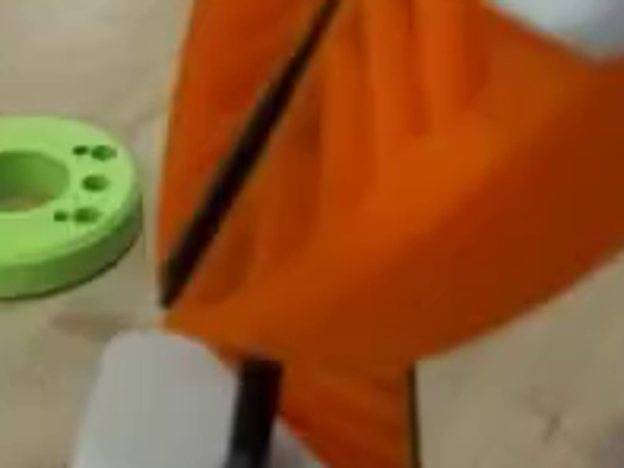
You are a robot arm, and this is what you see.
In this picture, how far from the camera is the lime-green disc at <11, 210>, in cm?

It's about 44.9 centimetres away.

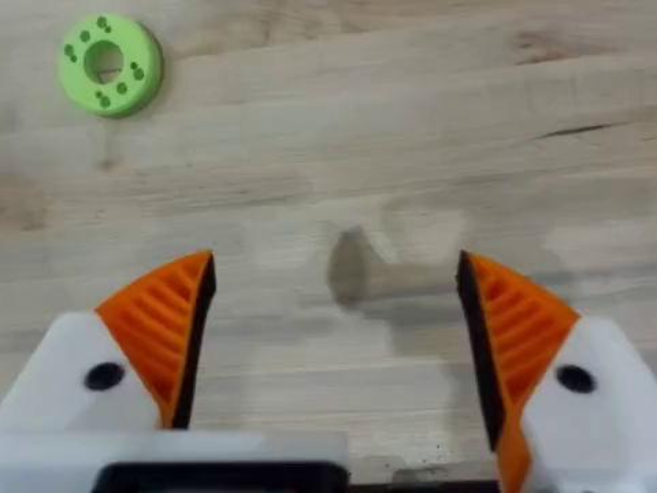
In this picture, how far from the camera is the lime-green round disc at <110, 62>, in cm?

It's about 45.3 centimetres away.

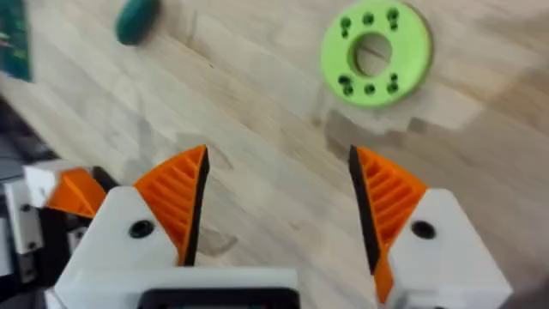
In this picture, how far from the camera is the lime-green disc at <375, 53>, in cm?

It's about 27.8 centimetres away.

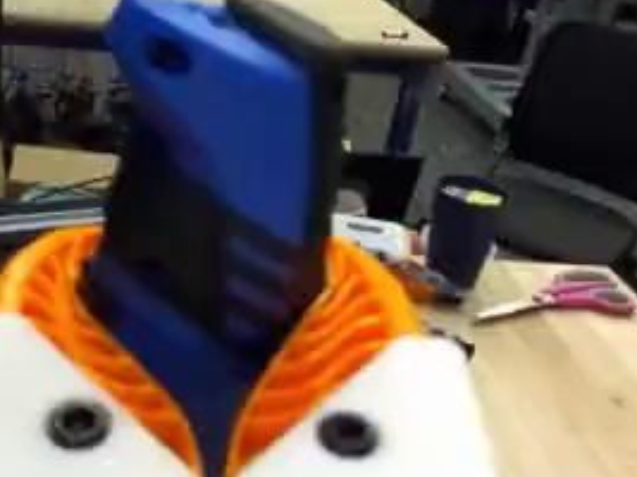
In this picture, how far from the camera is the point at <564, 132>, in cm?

It's about 229.1 centimetres away.

